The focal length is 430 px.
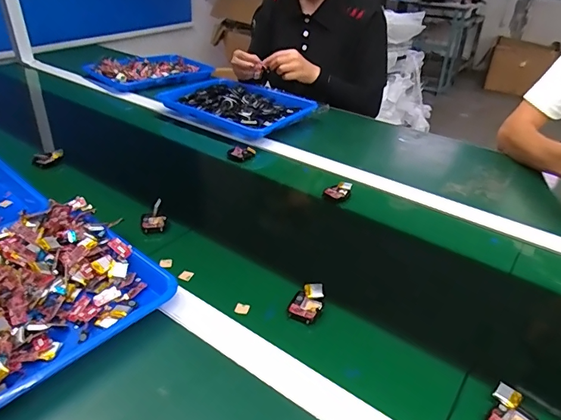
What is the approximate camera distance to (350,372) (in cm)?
48.6

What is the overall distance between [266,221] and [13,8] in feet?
3.090

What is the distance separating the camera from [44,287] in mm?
497

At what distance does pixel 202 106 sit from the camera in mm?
990

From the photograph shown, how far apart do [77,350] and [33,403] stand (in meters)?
0.060

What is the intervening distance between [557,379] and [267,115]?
87.7 centimetres

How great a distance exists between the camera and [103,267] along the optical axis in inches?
20.43

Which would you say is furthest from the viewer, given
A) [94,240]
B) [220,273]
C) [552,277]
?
[552,277]

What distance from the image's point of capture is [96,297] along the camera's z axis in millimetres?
495

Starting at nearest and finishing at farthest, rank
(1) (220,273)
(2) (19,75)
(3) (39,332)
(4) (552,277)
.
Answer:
1. (3) (39,332)
2. (1) (220,273)
3. (4) (552,277)
4. (2) (19,75)

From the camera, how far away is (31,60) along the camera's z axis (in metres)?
1.256

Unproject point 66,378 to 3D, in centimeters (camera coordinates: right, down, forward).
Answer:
(-21.2, 16.7, 42.8)

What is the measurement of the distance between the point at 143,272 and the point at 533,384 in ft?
3.041

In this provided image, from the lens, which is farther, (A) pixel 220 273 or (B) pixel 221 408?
(A) pixel 220 273

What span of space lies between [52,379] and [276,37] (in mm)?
959

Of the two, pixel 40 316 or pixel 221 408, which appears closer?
pixel 221 408

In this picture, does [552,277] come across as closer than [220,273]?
No

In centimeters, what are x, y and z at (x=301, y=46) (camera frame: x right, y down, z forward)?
(5.4, -43.3, 114.0)

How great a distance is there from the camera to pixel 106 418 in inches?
15.26

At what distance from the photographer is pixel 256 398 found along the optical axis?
41.4 cm

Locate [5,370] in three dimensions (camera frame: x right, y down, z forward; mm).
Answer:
(-251, 146, 394)

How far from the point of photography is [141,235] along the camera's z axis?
611 millimetres

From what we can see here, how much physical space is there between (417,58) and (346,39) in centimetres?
85.4
